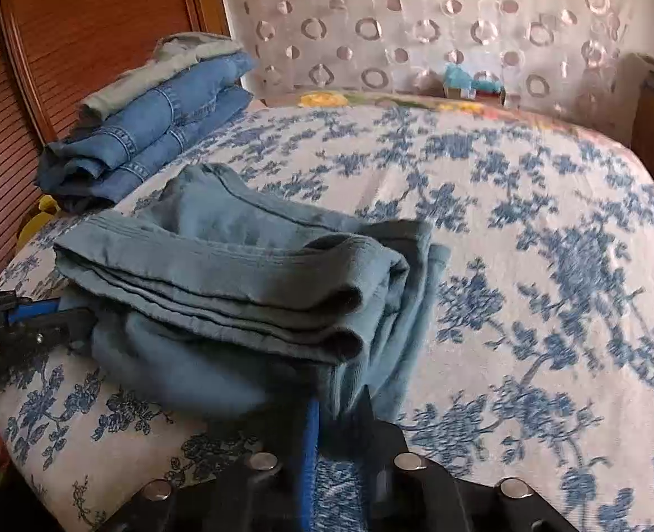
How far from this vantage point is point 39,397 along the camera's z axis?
165 mm

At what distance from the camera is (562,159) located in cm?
27.1

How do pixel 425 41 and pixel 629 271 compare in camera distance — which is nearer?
pixel 629 271

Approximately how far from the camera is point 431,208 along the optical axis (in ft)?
0.740

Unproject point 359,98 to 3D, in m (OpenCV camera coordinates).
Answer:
(0.119, -0.641, 1.217)

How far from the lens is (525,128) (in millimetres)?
327

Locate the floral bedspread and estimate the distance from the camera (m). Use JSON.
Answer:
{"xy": [560, 264], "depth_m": 0.173}

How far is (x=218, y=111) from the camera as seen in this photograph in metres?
0.384

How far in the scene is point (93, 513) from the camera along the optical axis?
0.110m

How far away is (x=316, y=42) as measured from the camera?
5.681 ft

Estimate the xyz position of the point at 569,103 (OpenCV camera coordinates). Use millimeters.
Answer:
(1259, -917, 1378)

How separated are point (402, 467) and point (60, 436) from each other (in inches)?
7.98

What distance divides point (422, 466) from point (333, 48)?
2110 millimetres

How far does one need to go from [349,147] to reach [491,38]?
1.733 m

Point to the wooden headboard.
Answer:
(74,28)

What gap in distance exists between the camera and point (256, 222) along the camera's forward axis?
0.226 meters

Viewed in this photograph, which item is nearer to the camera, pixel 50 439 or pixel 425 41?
pixel 50 439

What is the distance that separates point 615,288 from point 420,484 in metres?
0.178

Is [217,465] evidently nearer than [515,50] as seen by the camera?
Yes
